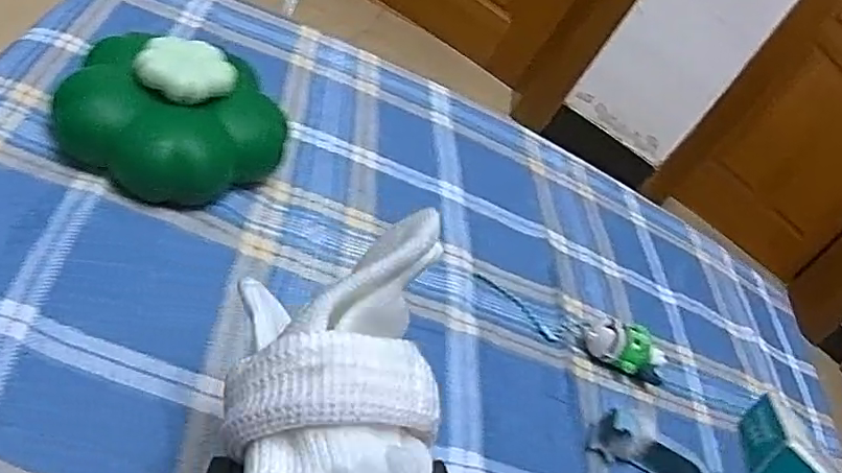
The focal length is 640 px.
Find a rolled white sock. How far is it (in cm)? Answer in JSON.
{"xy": [332, 457], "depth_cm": 10.2}
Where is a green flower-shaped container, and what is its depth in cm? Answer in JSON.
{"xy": [170, 129], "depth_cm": 21.6}
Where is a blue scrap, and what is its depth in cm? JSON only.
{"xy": [657, 457], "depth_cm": 24.0}
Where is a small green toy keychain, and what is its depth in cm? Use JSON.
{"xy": [621, 341], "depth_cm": 26.9}
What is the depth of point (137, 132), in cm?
21.2
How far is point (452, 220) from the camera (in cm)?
29.8
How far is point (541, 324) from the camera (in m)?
0.276
